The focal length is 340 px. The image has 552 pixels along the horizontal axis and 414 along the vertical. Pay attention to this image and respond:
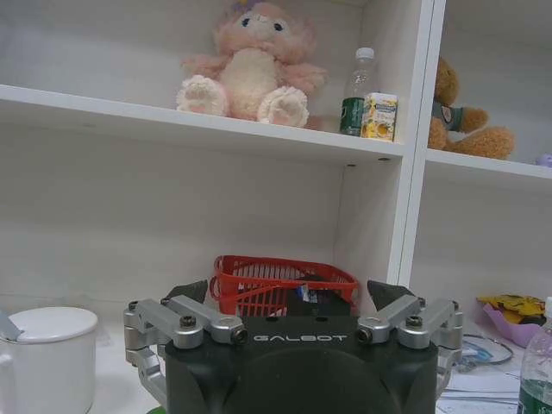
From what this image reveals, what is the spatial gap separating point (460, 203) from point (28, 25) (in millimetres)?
963

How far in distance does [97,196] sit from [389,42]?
0.612 metres

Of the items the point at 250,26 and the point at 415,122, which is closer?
the point at 415,122

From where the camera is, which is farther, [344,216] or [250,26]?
[344,216]

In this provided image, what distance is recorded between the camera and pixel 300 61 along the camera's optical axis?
2.017 ft

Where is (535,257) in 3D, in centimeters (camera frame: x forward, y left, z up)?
(81.9, -64.7, -11.6)

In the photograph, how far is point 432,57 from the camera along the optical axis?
497 millimetres

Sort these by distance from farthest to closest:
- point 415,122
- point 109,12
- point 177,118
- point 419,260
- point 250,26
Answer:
point 419,260 > point 109,12 > point 250,26 > point 415,122 > point 177,118

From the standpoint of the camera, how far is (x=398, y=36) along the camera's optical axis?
21.72 inches

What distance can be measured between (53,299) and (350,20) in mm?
826

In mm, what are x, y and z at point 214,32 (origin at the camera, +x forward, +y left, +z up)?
(623, 107, 331)

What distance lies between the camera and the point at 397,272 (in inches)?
20.00

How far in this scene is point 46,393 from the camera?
0.308m

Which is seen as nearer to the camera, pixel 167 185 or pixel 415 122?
pixel 415 122

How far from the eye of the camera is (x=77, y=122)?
52.0 cm

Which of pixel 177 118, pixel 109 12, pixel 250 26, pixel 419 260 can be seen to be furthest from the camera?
pixel 419 260

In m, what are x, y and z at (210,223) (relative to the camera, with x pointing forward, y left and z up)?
(0.693, 0.127, -0.028)

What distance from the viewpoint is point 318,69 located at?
1.887ft

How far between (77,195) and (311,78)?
494 millimetres

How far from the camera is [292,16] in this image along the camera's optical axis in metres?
0.618

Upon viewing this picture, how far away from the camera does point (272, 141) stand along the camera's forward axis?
50.7 centimetres

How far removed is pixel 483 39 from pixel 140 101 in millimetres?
775

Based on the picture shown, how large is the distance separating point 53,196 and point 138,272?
219mm
